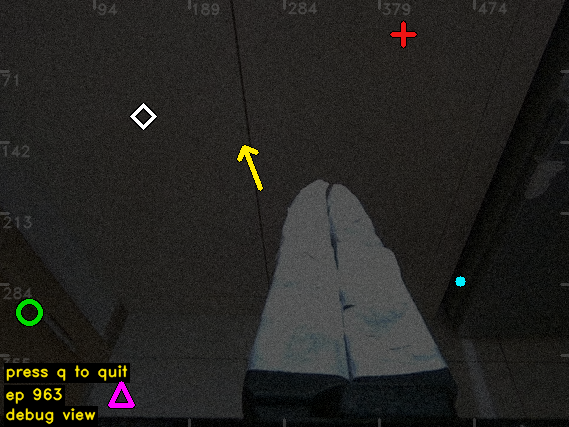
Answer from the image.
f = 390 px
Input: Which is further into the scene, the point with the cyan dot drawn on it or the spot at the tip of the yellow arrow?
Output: the point with the cyan dot drawn on it
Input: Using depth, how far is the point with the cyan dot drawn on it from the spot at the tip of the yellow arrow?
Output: 70.0 cm
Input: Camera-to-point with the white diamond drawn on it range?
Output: 76.4 cm
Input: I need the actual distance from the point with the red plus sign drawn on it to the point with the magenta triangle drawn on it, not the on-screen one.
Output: 115.1 cm
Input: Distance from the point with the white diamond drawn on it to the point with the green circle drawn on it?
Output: 50.8 cm
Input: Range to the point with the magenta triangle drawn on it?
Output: 110.3 cm
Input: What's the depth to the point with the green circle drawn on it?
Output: 85.5 cm
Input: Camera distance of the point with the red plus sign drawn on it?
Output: 64.0 cm
